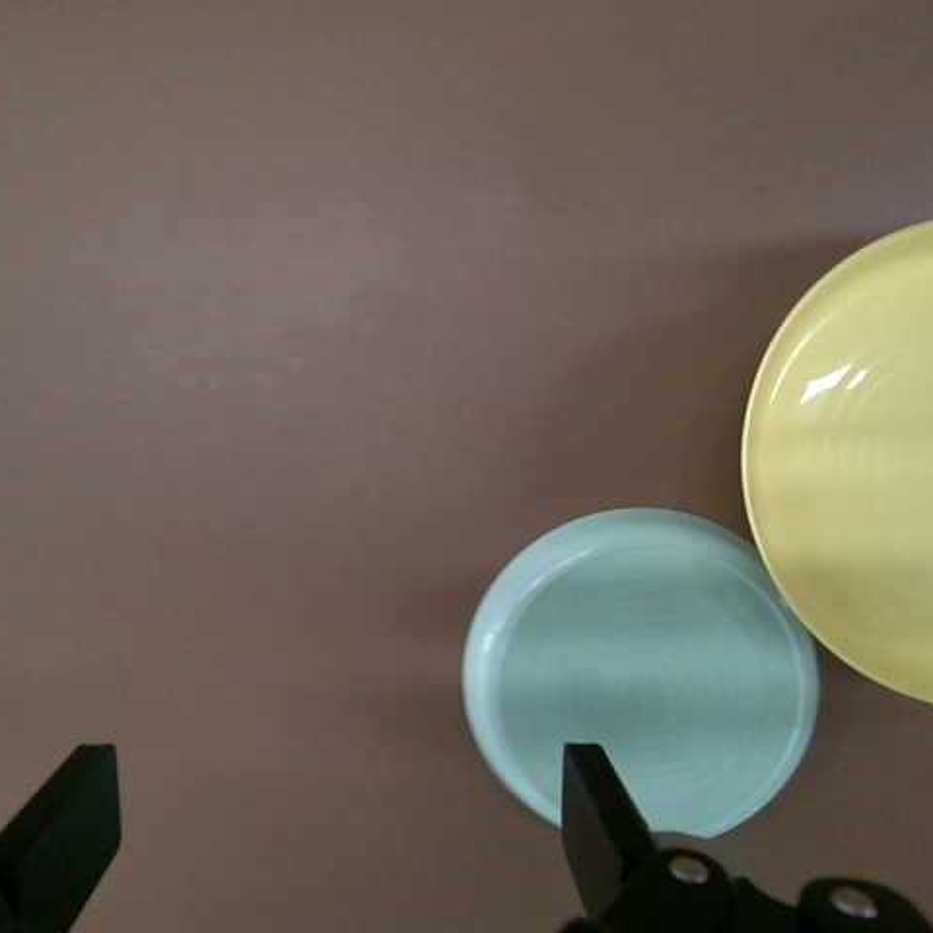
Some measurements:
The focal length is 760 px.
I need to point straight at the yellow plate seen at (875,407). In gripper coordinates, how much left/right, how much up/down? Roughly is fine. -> right by 0.25 m / up by 0.08 m
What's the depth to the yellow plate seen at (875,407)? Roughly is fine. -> 0.36 m
